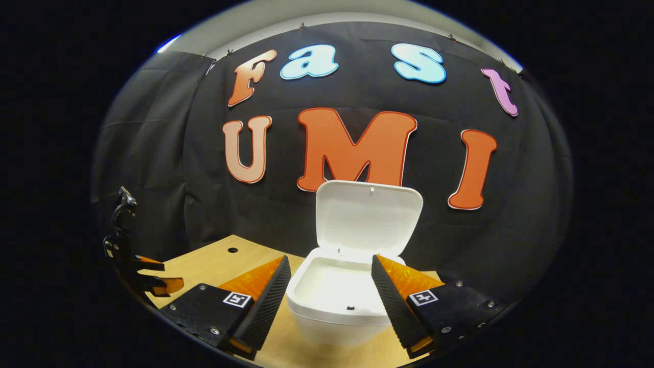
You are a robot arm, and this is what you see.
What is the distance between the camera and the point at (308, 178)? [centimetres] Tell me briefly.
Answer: The estimated depth of the point at (308, 178) from the camera is 51.2cm.
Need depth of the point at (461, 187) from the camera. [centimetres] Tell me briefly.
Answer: The point at (461, 187) appears at a camera distance of 36.3cm.
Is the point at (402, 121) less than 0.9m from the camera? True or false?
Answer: True.
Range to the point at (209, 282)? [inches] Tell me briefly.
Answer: From the viewpoint of this photo, the point at (209, 282) is 15.3in away.
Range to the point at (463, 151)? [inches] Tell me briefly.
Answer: From the viewpoint of this photo, the point at (463, 151) is 13.4in away.
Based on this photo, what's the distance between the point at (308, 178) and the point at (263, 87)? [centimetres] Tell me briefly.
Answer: Straight-line distance, the point at (308, 178) to the point at (263, 87): 45.1cm.
